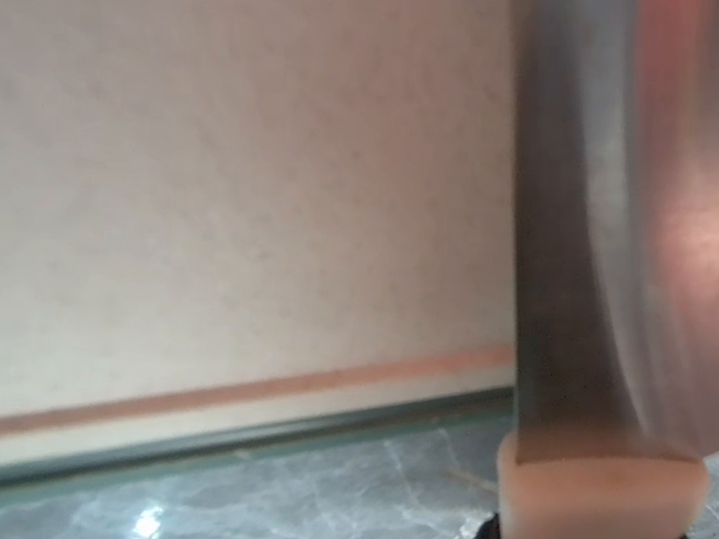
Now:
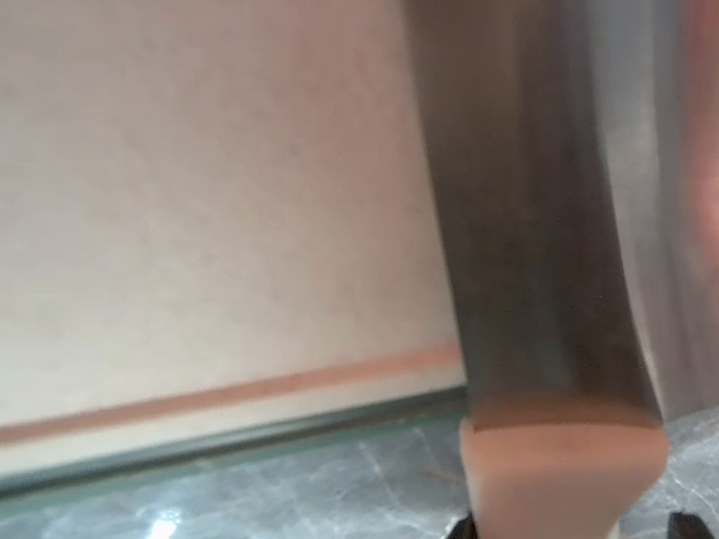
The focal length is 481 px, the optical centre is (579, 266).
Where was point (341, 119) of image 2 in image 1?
[404, 128]
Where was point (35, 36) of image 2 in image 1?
[130, 39]
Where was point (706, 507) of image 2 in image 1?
[713, 520]
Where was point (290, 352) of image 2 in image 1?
[332, 349]
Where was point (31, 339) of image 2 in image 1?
[91, 326]
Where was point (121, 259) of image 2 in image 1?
[184, 253]
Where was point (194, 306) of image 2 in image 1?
[247, 301]
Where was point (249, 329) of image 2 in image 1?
[296, 325]
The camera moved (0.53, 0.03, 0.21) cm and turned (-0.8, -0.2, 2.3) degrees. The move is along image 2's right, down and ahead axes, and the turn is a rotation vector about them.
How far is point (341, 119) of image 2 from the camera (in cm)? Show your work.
In image 1: (404, 128)
Lens distortion: small, but non-square pixels can throw off triangulation
Depth ~ 5.0 cm
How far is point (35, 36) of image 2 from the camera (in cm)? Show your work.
In image 1: (130, 39)
Lens distortion: small, but non-square pixels can throw off triangulation
Depth ~ 4.0 cm
